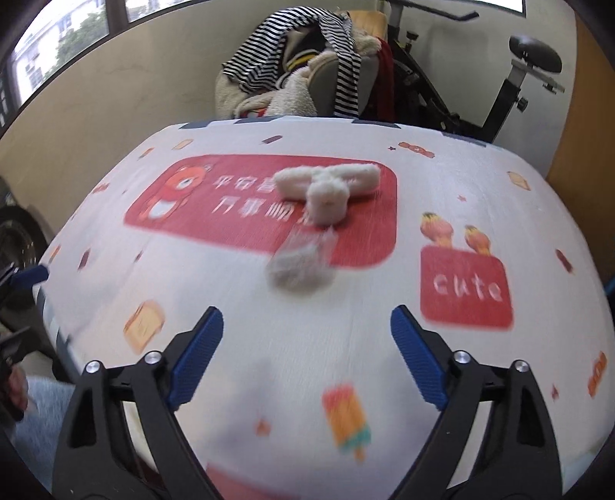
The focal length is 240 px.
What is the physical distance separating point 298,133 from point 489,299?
1.234 ft

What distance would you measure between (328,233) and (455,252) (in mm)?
122

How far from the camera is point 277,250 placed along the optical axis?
211mm

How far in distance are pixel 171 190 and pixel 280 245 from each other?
219mm

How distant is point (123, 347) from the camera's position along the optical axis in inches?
6.02

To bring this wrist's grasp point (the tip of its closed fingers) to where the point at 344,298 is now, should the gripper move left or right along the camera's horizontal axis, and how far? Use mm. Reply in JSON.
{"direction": "right", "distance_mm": 26}

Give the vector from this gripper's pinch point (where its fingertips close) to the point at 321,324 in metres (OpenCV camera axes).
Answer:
(0.008, 0.019, 0.033)

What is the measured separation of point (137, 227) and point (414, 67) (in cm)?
108.0

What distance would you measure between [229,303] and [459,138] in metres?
0.47

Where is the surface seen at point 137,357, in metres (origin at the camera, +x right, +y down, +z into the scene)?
(-0.147, 0.096, 0.148)

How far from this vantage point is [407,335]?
94 millimetres

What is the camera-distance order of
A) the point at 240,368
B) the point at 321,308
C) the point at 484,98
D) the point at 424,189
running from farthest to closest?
the point at 484,98, the point at 424,189, the point at 321,308, the point at 240,368

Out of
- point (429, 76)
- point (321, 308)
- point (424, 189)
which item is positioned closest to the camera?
point (321, 308)

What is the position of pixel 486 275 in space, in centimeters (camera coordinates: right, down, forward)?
(16.0, 2.6, 16.7)

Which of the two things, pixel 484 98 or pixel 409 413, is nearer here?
pixel 409 413

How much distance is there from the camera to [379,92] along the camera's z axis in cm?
68.7

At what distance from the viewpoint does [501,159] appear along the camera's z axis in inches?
11.92

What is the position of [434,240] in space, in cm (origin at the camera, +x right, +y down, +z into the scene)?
(12.0, -0.6, 20.1)

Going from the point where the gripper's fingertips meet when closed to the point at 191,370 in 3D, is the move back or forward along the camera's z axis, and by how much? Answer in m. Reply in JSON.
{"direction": "back", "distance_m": 0.056}

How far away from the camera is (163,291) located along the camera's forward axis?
0.628 feet

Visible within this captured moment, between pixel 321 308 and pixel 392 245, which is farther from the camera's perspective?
pixel 392 245

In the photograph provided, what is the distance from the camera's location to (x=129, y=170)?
392mm

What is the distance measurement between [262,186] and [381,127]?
257mm

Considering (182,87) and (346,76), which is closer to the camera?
(346,76)

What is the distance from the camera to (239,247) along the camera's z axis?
0.22 meters

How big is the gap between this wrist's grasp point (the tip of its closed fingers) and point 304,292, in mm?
51

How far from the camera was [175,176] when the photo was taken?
0.34 meters
